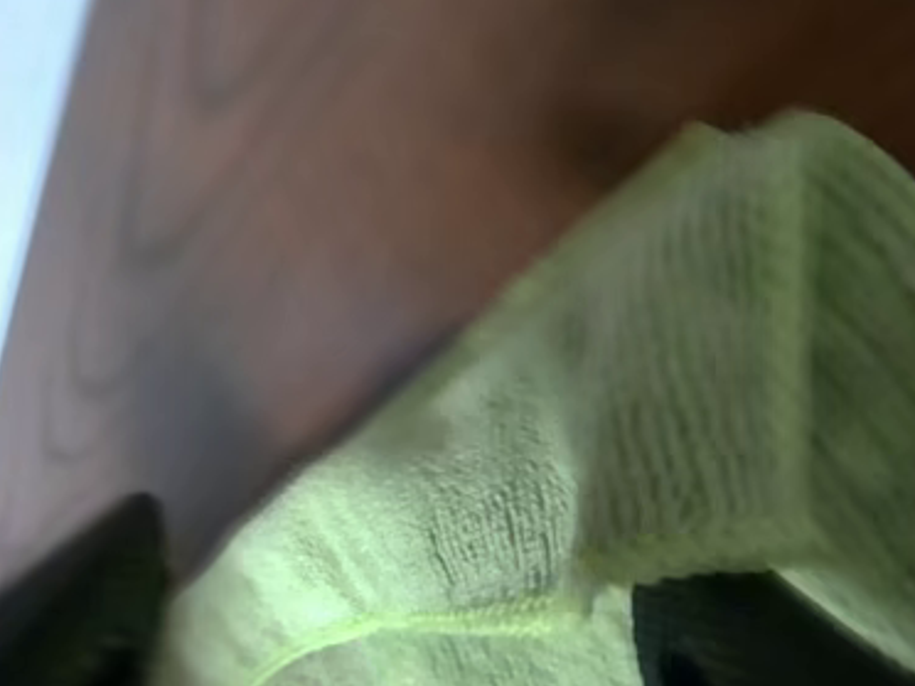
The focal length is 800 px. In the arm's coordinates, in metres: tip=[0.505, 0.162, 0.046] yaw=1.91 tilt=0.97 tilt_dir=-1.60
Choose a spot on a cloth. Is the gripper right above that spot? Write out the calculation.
Cloth: at (835, 387)
Spot straight below the gripper: (661, 462)
Error right in the image ~ 0.029 m
Error up in the image ~ 0.021 m
Image right, in the arm's axes = (cos(yaw), sin(yaw)) = (cos(1.91), sin(1.91)) = (-0.333, 0.943)
Image up, in the arm's axes = (-sin(yaw), cos(yaw)) = (-0.943, -0.333)
Move = error right * image right + error up * image up = 0.029 * (-0.333, 0.943) + 0.021 * (-0.943, -0.333) = (-0.029, 0.020) m
New position = tip + move = (0.505, 0.162) + (-0.029, 0.020) = (0.476, 0.182) m
Distance to move = sqrt((-0.029)**2 + 0.020**2) = 0.035 m
Lined up (within 0.02 m)? 0.035 >= 0.02, so no
